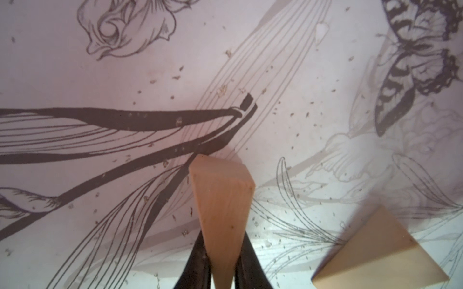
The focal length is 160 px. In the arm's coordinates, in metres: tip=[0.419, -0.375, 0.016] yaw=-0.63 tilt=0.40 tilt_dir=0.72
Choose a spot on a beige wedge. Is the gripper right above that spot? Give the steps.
Beige wedge: pixel (222, 200)
Spot straight below the gripper: (224, 233)
Offset right in the image ≈ -0.002 m
Offset up in the image ≈ 0.030 m
Image right, in the arm's axes = (cos(yaw), sin(yaw)) = (cos(-0.63), sin(-0.63)) = (0.808, -0.589)
Image up, in the arm's axes = (-sin(yaw), cos(yaw)) = (0.589, 0.808)
Move = offset right * image right + offset up * image up = -0.002 * (0.808, -0.589) + 0.030 * (0.589, 0.808) = (0.016, 0.025) m
Target = tip + move = (0.419, -0.375) + (0.016, 0.025) = (0.435, -0.350) m
Distance to move = sqrt(0.016^2 + 0.025^2) = 0.030 m
Lined up (within 0.02 m)? 0.030 >= 0.02, so no
